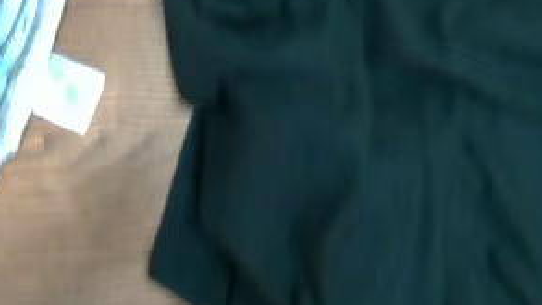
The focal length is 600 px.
What's the depth to point x=507, y=154 in inches? 15.6in.
What's the depth to point x=468, y=211 in inches? 15.3in.
What's the depth to point x=276, y=36 in inches? 13.8in.
What's the depth to point x=217, y=56 in inches? 13.6in.
What's the depth to point x=404, y=134 in inches? 14.8in.
